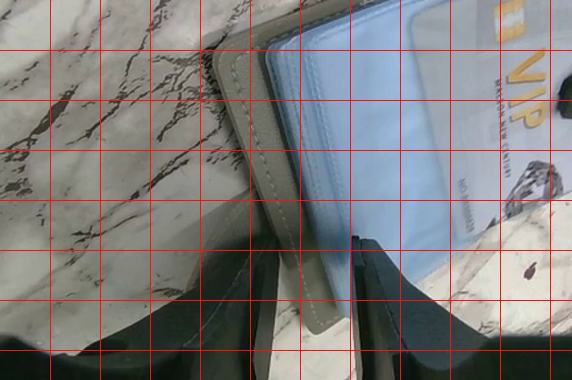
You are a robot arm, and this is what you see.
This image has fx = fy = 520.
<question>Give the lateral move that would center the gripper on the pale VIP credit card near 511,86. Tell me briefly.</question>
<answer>0.058 metres right, approximately.</answer>
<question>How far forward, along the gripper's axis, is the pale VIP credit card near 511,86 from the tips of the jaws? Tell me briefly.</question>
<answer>That'd be 0.039 metres.</answer>
